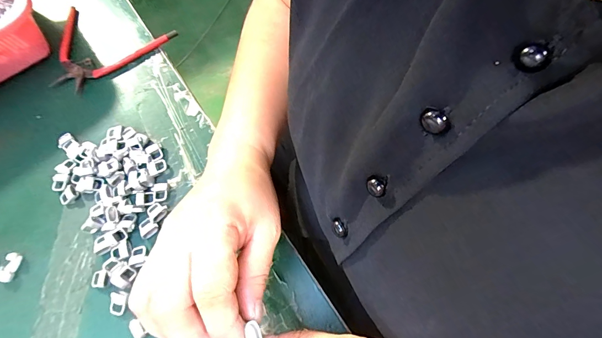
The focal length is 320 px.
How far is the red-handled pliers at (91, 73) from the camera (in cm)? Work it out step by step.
Edges: (69, 11), (177, 36)
True size across the view ≈ 14.0 cm
Apparent size = √((177 − 69)² + (36 − 11)²) = 111 px
Distance = focal length × true size / apparent size = 320 × 14.0 / 111 = 40.4 cm
